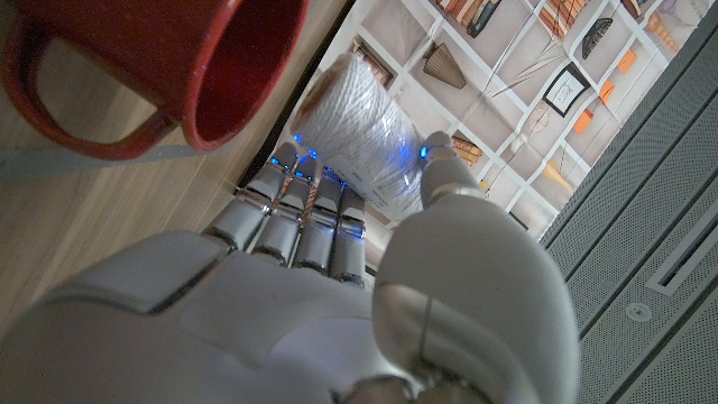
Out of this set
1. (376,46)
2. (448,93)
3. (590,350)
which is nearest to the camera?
(376,46)

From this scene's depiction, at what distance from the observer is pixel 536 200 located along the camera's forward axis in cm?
79.4

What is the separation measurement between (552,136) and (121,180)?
0.98 m

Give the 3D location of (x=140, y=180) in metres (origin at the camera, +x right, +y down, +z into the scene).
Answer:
(-0.209, -0.025, 0.244)

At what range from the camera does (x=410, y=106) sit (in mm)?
687

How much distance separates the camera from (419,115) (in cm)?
69.5

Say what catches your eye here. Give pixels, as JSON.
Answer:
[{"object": "spool", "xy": [358, 127]}]

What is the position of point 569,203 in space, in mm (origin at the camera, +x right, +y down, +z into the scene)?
(1223, -23, 1414)

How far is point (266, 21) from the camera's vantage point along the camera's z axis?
0.15 meters

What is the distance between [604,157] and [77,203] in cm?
203.1

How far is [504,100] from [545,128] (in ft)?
0.54

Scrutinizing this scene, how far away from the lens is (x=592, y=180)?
140.9 centimetres

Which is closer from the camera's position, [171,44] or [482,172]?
[171,44]

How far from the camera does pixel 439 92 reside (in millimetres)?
689

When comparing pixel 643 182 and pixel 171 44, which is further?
pixel 643 182

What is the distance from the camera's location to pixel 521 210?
0.80 meters

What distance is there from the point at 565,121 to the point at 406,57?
1.709 feet

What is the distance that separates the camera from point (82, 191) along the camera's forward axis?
183 mm
